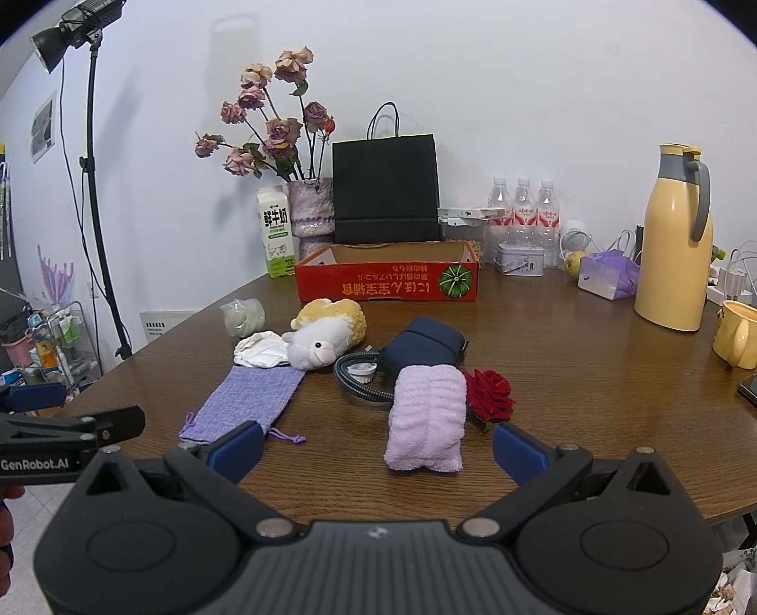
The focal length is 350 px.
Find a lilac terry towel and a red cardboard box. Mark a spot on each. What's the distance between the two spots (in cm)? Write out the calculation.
Lilac terry towel: at (426, 417), depth ~ 24.1 cm
Red cardboard box: at (416, 270), depth ~ 59.0 cm
Difference in the image plane ~ 17.7 cm
Depth difference = 59.0 - 24.1 = 34.9 cm
Straight-line distance = sqrt(difference in the image plane**2 + depth difference**2) = sqrt(17.7**2 + 34.9**2) = 39.1 cm
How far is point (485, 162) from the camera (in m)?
0.787
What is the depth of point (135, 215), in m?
1.079
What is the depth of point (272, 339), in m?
0.474
